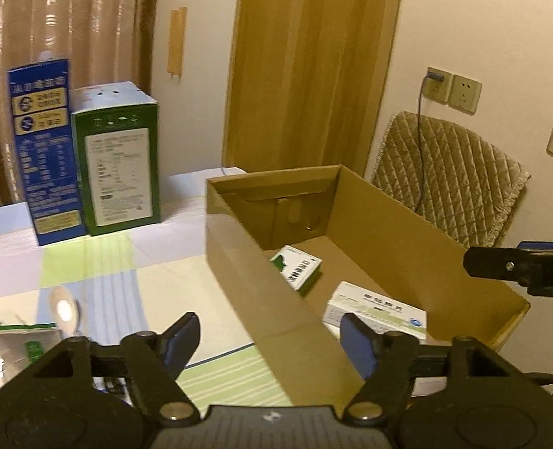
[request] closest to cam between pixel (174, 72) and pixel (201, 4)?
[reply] I'd say pixel (201, 4).
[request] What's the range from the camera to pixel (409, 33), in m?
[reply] Pixel (409, 33) sits about 0.762 m away.
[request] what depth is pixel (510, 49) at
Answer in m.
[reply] Its depth is about 0.535 m.
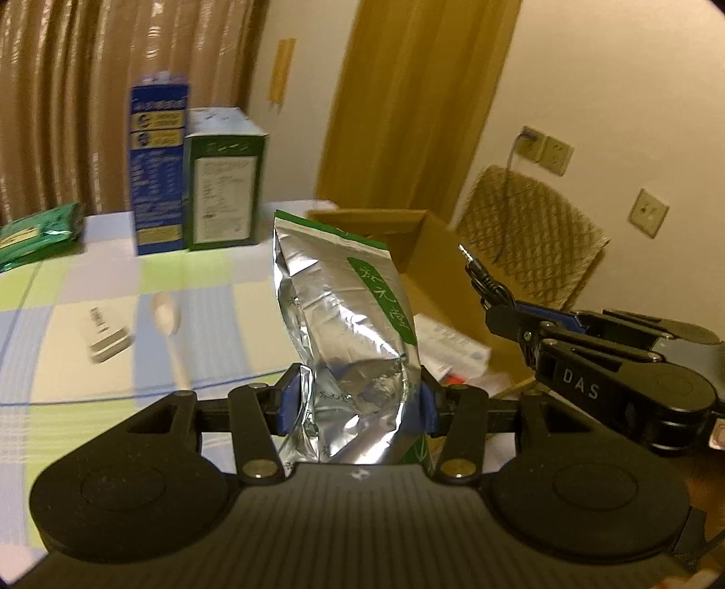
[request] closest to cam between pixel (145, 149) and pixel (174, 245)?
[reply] I'd say pixel (145, 149).
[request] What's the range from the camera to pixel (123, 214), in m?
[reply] Pixel (123, 214) sits about 0.565 m away.
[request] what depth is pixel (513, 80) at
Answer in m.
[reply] Its depth is about 0.787 m.
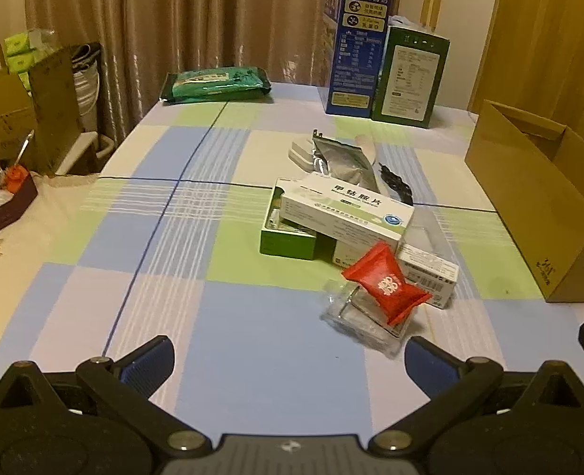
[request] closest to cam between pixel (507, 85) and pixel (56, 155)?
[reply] I'd say pixel (507, 85).
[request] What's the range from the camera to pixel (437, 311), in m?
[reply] Pixel (437, 311) sits about 0.329 m away.
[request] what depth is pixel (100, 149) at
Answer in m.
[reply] Its depth is about 1.512 m.
